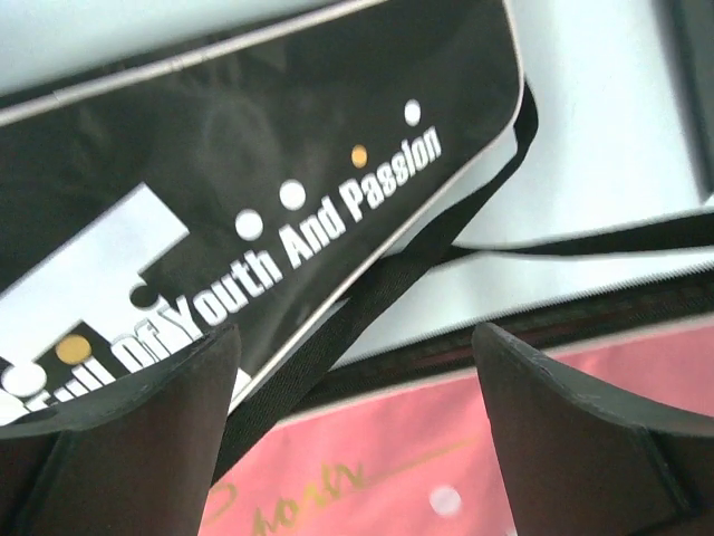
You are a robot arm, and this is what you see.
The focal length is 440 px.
Query: Distance to pixel (x=117, y=19) exceeds distance to pixel (x=513, y=474) by how much?
Result: 78 mm.
Query: Distance to pixel (x=320, y=340) exceeds distance to pixel (x=41, y=94) by how much?
Result: 83 mm.
Query: Distance to pixel (x=550, y=183) exceeds distance to pixel (x=208, y=246) by how much?
Result: 137 mm.
Query: What's the camera's distance to pixel (x=614, y=472)?
Result: 68 mm.
Query: Between pixel (x=550, y=183) and pixel (x=117, y=19), how far is it?
Result: 302 mm.
